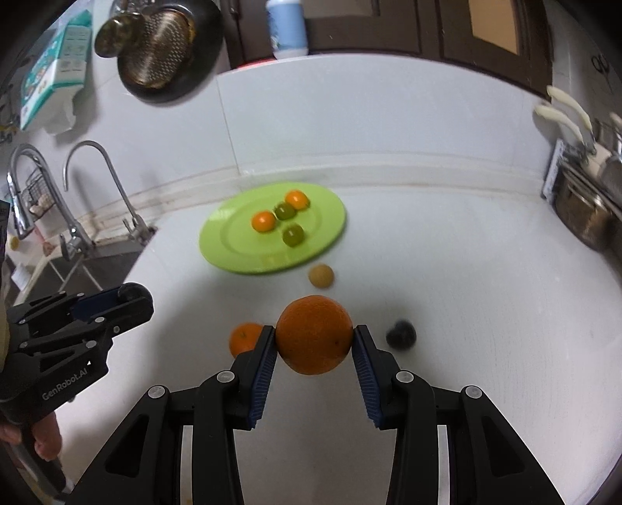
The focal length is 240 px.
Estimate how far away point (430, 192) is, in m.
0.392
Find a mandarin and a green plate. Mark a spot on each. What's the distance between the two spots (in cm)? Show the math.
Mandarin: pixel (243, 338), depth ≈ 19.1 cm
Green plate: pixel (241, 253), depth ≈ 31.2 cm
Offset in the image plane ≈ 8.8 cm
Depth offset = 31.2 - 19.1 = 12.1 cm
Total distance = √(offset in the image plane² + depth offset²) = √(8.8² + 12.1²) = 15.0 cm
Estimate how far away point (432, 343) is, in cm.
19.9
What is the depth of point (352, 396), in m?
0.176
